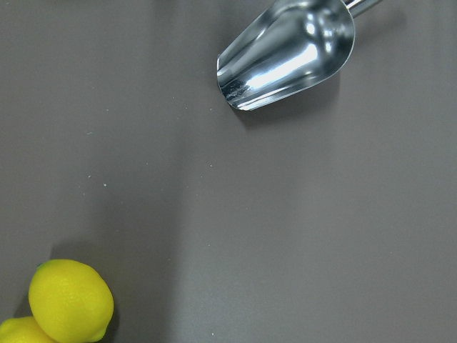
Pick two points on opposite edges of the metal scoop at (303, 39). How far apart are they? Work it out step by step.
Physical span ≈ 14.9 cm
Endpoints: (217, 76), (354, 18)
Apparent span = √((354 − 217)² + (76 − 18)²) = 149 px
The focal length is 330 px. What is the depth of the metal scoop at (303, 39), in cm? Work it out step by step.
Distance from the camera = focal length × physical span / apparent span = 330 × 14.9 / 149 = 33.0 cm
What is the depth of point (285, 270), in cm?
36.0
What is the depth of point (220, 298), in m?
0.359
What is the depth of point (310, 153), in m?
0.366
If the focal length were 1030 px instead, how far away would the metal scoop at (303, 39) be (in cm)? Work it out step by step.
Distance from the camera = focal length × physical span / apparent span = 1030 × 14.9 / 149 = 103.0 cm
